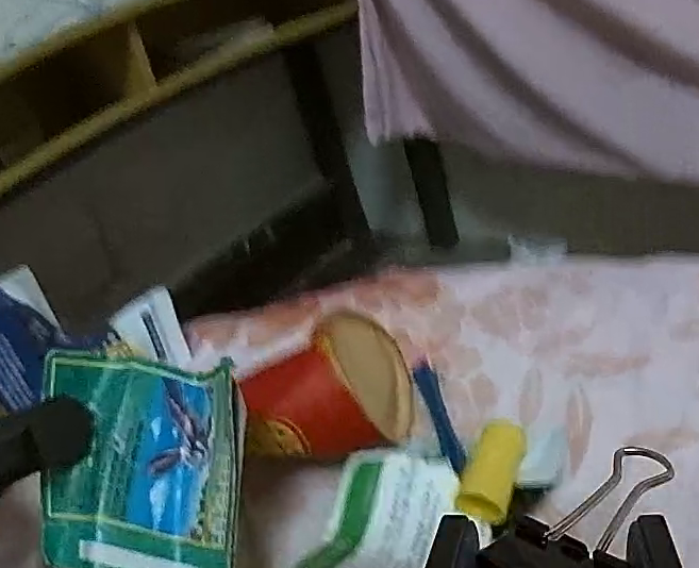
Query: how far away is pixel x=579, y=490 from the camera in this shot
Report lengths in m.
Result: 0.185 m
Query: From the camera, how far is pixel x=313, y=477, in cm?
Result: 22.6 cm
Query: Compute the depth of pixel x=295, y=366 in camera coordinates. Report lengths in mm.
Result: 223 mm
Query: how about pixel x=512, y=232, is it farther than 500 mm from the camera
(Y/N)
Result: Y
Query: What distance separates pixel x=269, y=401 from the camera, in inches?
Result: 8.6 in
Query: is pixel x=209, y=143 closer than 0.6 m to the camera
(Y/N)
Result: N
